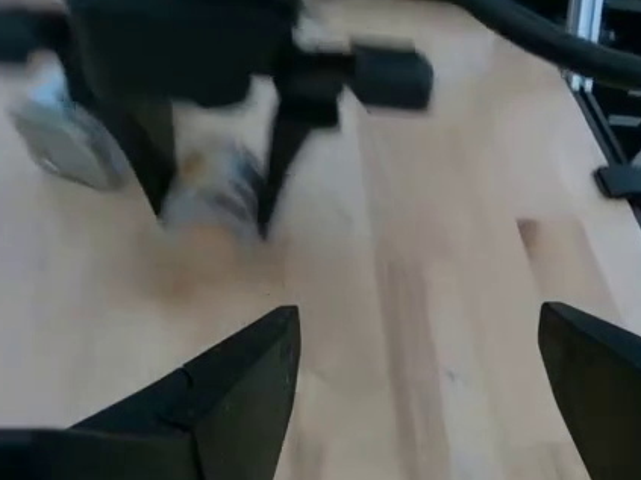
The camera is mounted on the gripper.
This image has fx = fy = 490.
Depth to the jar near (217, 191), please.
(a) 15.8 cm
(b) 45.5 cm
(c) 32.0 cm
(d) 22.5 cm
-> d
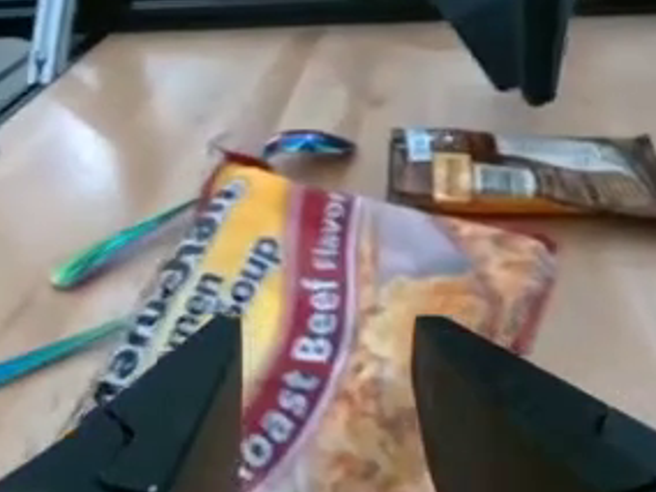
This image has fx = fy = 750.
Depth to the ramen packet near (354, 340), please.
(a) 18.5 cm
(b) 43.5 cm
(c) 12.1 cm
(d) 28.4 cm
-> a
